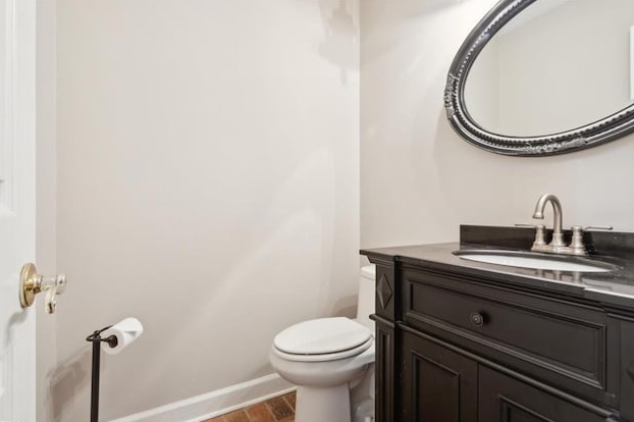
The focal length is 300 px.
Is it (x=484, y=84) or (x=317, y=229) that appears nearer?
(x=484, y=84)

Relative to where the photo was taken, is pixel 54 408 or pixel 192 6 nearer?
pixel 54 408

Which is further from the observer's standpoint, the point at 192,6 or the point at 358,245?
the point at 358,245

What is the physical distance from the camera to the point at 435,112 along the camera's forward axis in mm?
1507

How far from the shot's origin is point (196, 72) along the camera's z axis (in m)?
1.52

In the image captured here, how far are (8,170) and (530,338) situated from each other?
99cm

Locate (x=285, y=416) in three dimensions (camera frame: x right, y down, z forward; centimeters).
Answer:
(-16, 107, 157)

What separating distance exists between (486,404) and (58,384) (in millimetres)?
1583

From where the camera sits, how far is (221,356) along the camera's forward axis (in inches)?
62.5

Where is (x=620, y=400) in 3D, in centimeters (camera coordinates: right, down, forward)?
(51, 32, 50)

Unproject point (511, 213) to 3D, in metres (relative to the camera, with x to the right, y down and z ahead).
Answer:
(0.78, 0.01, 1.21)

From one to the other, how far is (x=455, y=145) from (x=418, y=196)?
317 millimetres

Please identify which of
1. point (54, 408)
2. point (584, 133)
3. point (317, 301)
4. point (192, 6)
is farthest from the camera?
point (317, 301)

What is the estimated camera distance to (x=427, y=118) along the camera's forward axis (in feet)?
5.08

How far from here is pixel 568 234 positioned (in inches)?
39.9

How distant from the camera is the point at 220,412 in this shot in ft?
5.15

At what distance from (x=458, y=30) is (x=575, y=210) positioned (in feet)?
3.13

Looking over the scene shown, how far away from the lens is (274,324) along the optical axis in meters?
1.74

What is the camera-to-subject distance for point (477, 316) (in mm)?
726

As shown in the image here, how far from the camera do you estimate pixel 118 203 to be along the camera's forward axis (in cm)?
136

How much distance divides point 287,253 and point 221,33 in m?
1.23

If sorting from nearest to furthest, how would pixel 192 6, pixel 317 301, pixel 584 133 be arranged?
pixel 584 133 → pixel 192 6 → pixel 317 301

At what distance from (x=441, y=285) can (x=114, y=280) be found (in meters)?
1.36
